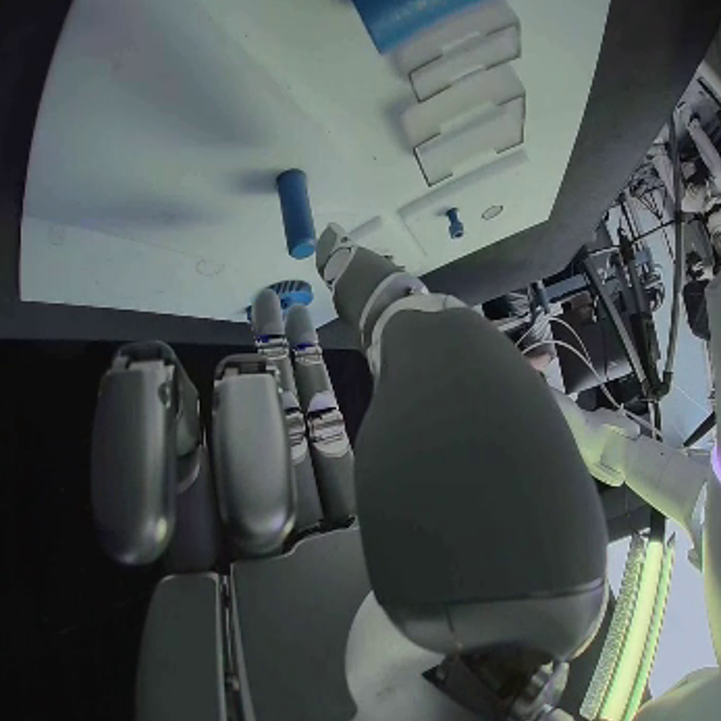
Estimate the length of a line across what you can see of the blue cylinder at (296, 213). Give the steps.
True size ≈ 4.1 cm
Edges: (290, 171), (303, 255)
Apparent size = √((303 - 290)² + (255 - 171)²) = 85 px
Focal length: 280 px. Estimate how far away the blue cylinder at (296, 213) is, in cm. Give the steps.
Distance = focal length × true size / apparent size = 280 × 4.1 / 85 = 13.5 cm
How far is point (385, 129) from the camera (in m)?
0.141
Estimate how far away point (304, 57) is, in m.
0.090
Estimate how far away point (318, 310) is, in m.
0.379
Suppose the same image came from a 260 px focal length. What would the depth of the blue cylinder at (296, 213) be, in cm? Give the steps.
Distance = focal length × true size / apparent size = 260 × 4.1 / 85 = 12.5 cm
